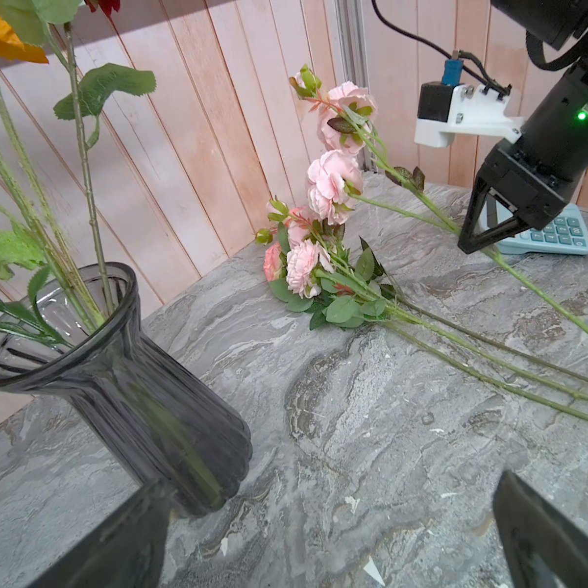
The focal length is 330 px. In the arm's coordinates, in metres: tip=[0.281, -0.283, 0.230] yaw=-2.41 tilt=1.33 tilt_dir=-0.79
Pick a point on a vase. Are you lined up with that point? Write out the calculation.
Vase: pixel (86, 372)
Where the gripper would land, going straight down: below the image
Offset right in the image ~ -0.144 m
Offset up in the image ~ 0.075 m
Image right, in the arm's axes = (cos(yaw), sin(yaw)) = (cos(-2.41), sin(-2.41)) = (-0.744, -0.668)
Image up, in the arm's axes = (-sin(yaw), cos(yaw)) = (0.668, -0.744)
Move = offset right * image right + offset up * image up = -0.144 * (-0.744, -0.668) + 0.075 * (0.668, -0.744) = (0.157, 0.040) m
Goal = tip + move = (0.281, -0.283) + (0.157, 0.040) = (0.438, -0.243) m
Length of the move = sqrt(0.157**2 + 0.040**2) = 0.162 m
Lined up (within 0.02 m)? 0.162 >= 0.02, so no
